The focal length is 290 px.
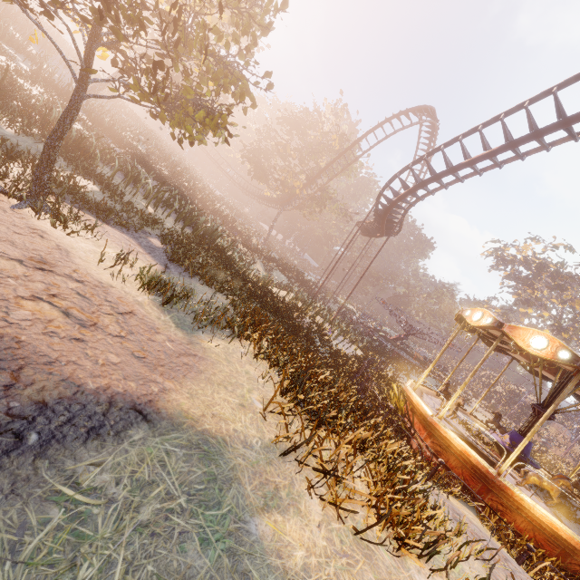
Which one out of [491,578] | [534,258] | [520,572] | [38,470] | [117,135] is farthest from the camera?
[534,258]

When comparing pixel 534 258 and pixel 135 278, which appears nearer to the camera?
pixel 135 278

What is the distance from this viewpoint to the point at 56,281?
156 inches

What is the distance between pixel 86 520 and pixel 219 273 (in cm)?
871

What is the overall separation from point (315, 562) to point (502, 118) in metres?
16.3

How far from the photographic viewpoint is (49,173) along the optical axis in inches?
221

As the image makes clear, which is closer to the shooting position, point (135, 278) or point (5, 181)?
point (135, 278)

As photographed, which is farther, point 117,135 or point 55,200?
point 117,135

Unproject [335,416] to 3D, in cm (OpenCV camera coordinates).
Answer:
(76, 209, 480)

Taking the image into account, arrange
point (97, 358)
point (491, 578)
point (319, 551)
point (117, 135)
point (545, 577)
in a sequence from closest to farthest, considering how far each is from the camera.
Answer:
point (319, 551), point (97, 358), point (491, 578), point (545, 577), point (117, 135)

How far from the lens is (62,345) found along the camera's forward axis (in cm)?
299

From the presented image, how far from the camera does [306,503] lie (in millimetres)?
2988

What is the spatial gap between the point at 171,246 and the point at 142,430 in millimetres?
7355

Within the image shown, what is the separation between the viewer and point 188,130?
5594 mm

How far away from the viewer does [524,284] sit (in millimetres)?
43969

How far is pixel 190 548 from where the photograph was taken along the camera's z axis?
6.57 feet

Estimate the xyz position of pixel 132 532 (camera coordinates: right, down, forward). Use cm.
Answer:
(-103, 158, 189)

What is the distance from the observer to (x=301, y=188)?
36.0 m

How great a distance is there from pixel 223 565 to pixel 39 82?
23.7 m

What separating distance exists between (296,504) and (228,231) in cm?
3040

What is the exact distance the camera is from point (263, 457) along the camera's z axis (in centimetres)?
322

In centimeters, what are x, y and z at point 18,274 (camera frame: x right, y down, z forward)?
(-340, -20, 363)

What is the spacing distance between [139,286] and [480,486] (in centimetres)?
990
